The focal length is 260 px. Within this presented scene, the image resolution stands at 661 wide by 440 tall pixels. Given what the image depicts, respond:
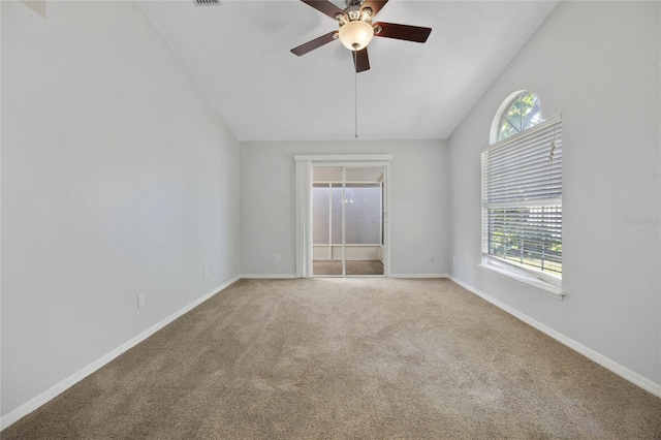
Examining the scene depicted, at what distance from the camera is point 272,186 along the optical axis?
4.68 m

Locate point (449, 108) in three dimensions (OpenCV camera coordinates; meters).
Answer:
(1.70, -1.58, 3.76)

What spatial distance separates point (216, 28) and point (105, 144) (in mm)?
1546

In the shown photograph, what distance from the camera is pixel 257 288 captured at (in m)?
3.98

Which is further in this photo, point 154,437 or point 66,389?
point 66,389

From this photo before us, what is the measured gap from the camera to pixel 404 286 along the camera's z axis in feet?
13.4

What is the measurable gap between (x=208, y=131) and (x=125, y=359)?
2.75 m

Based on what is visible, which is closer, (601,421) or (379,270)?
(601,421)

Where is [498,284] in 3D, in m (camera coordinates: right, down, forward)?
(2.00, 0.77, 3.15)

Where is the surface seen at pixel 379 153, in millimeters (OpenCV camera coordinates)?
(858, -1164, 4613)

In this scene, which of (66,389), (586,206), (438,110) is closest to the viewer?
(66,389)

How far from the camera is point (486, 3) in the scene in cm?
231

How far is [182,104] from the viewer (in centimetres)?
297

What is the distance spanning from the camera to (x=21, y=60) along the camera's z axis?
4.78 feet

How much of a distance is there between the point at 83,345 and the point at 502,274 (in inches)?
151

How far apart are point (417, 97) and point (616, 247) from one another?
8.65 feet

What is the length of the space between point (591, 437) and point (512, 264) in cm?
198

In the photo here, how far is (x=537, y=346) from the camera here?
2172 millimetres

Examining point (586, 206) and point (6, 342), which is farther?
point (586, 206)

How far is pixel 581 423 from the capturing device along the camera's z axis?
135 cm

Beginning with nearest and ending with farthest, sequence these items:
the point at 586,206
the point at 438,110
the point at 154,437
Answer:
the point at 154,437 < the point at 586,206 < the point at 438,110

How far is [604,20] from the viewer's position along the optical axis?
1.88 meters

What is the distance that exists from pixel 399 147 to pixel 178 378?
4.31 meters
